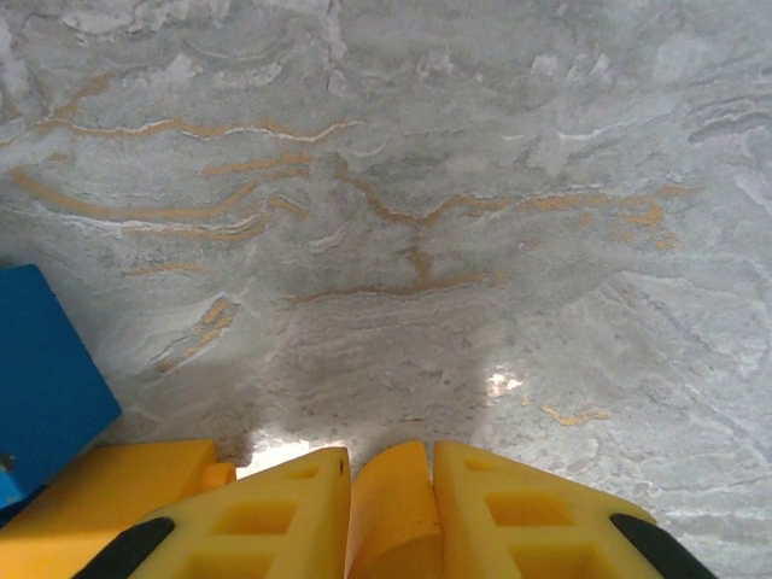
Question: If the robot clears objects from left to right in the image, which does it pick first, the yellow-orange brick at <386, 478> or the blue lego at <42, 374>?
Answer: the blue lego

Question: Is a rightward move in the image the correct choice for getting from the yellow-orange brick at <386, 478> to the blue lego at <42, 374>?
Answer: no

